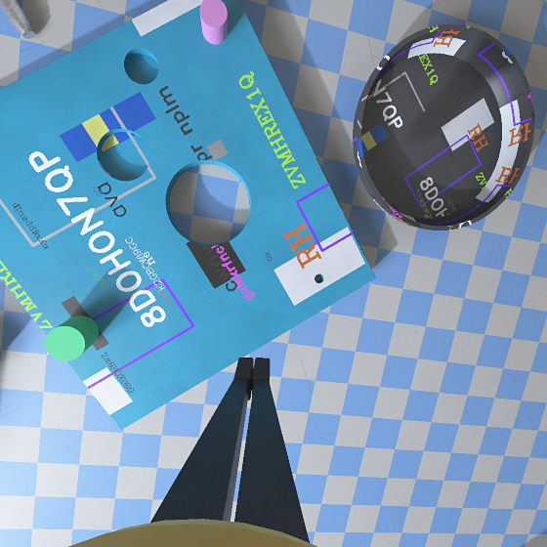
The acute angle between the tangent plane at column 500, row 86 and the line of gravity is 27 degrees.
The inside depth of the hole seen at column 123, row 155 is 0.7cm.
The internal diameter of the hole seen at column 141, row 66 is 1.9cm.
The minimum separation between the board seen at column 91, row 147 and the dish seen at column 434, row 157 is 2.1cm.
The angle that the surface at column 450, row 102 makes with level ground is 0 degrees.
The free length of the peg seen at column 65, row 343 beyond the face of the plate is 2.1cm.
